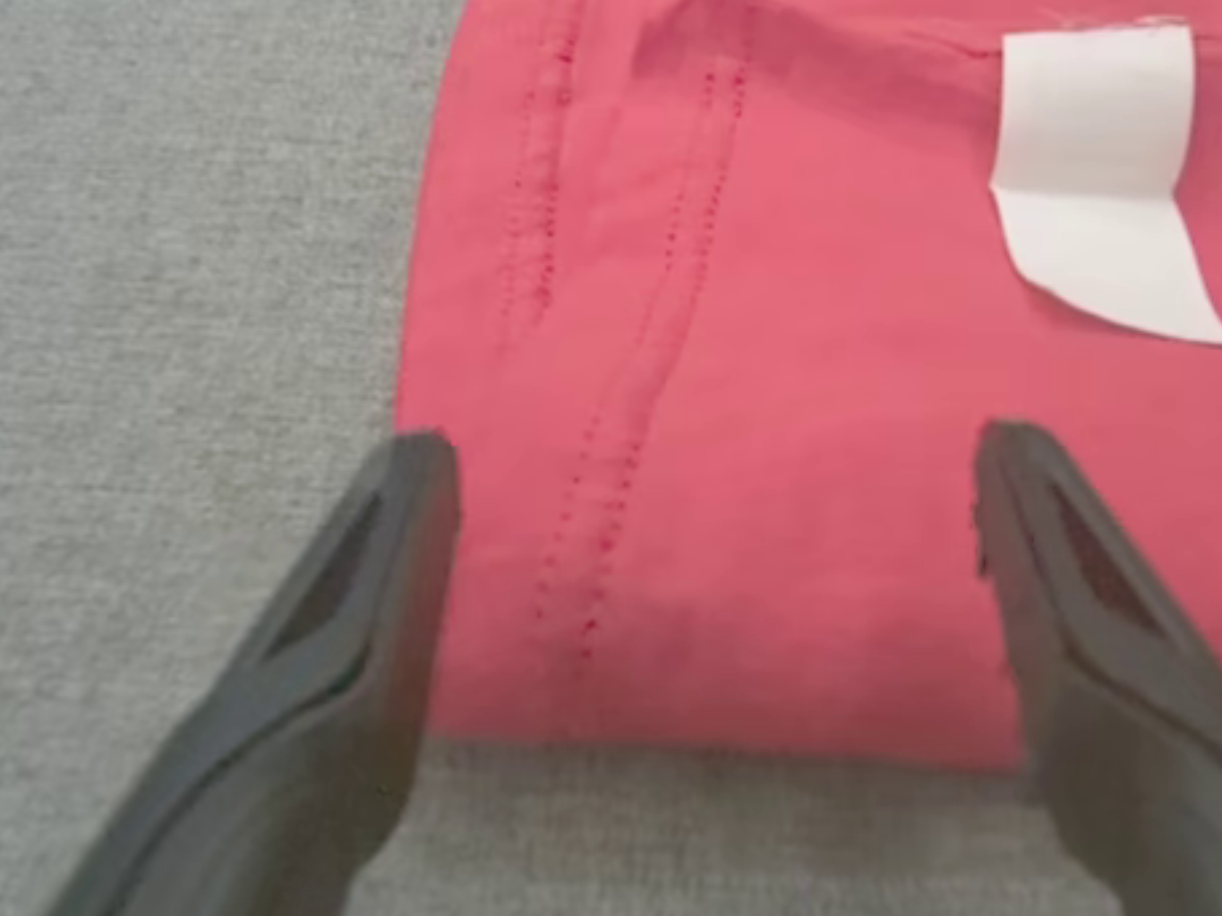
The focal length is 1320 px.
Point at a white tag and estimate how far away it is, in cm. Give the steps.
Location: (1102, 181)
Edge pixels: (997, 207), (1178, 181)
Span in pixels = √((1178 − 997)² + (207 − 181)²) = 183 px
True span ≈ 2.5 cm
Distance = focal length × true span ÷ span in pixels = 1320 × 2.5 ÷ 183 = 18.0 cm
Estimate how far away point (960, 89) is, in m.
0.19
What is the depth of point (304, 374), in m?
0.16
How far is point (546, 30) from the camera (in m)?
0.20
